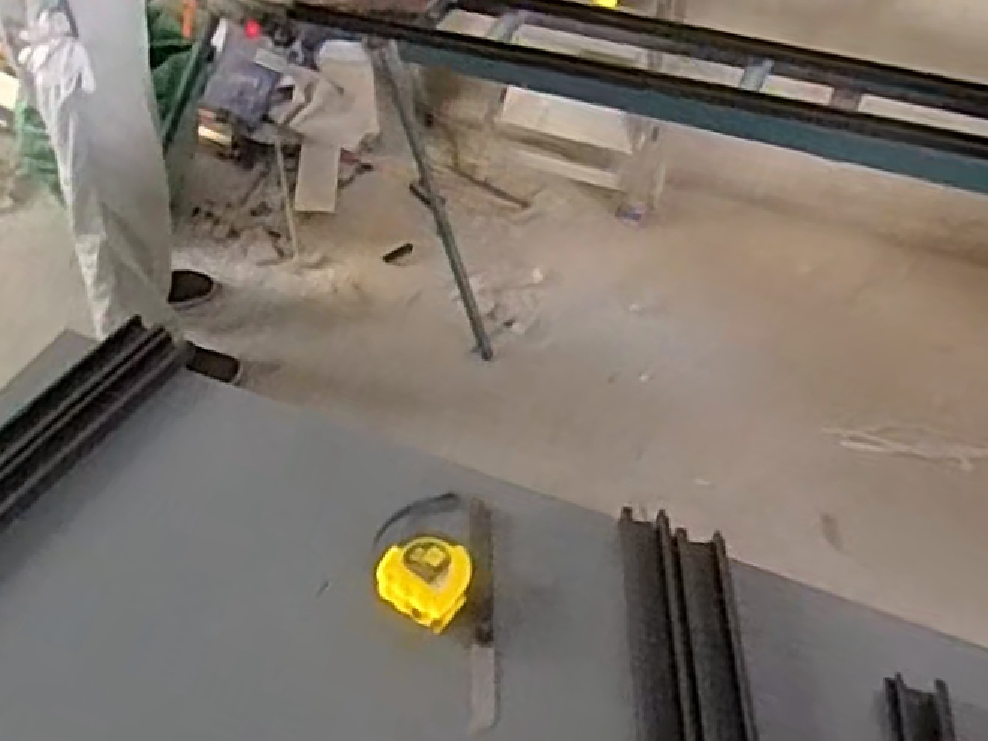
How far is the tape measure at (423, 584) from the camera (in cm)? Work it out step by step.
Edges: (381, 554), (467, 600)
Actual size across the line of sight: about 7.5 cm
Apparent size = sqrt((467 - 381)^2 + (600 - 554)^2) = 98 px
Focal length: about 1030 px
Depth = focal length * actual size / apparent size = 1030 * 7.5 / 98 = 78.8 cm
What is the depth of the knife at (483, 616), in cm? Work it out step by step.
Edges: (483, 502), (482, 732)
Actual size across the line of sight: about 17.6 cm
Apparent size = sqrt((483 - 482)^2 + (732 - 502)^2) = 230 px
Depth = focal length * actual size / apparent size = 1030 * 17.6 / 230 = 78.8 cm
